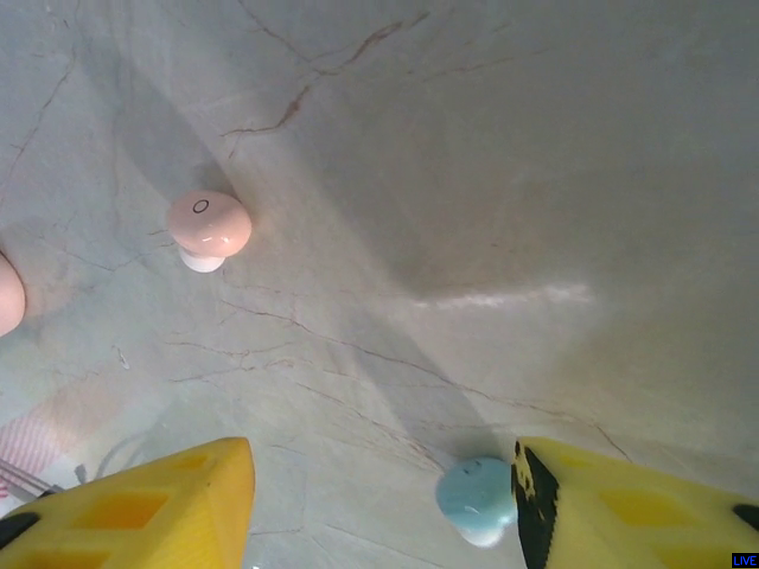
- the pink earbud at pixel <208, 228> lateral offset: 1.6 inches left
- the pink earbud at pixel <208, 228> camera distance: 4.3 inches
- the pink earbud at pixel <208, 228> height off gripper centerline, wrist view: 1.4 inches up
